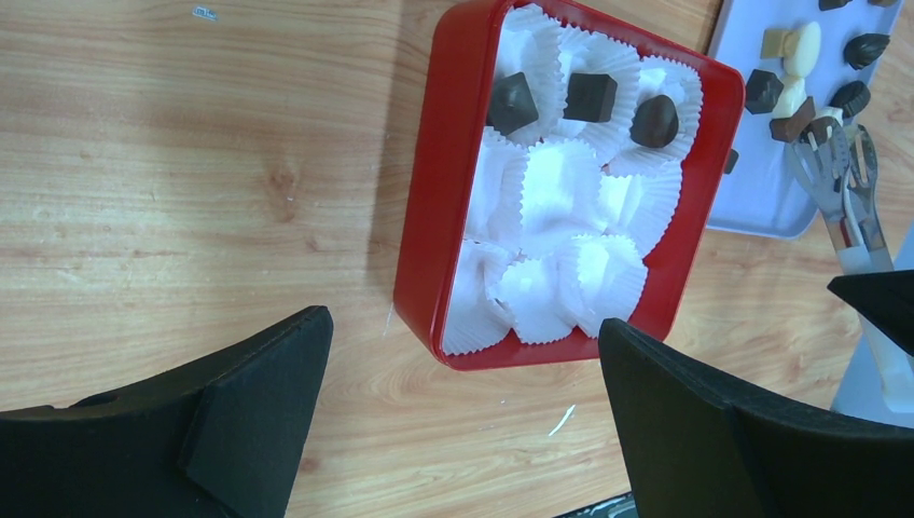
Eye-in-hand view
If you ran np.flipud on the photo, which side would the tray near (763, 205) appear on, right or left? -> Right.
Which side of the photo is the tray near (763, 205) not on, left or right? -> Left.
